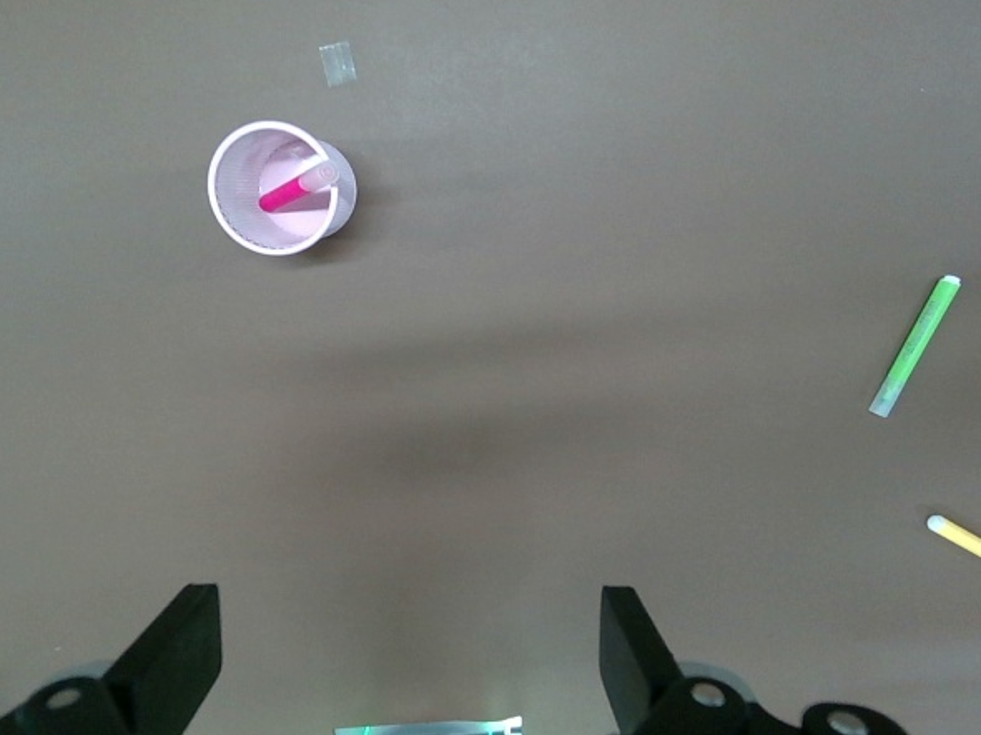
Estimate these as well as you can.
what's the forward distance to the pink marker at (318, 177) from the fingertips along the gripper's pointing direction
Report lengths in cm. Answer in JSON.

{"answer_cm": 28.0}

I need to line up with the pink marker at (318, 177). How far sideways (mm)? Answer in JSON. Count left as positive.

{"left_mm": 81}

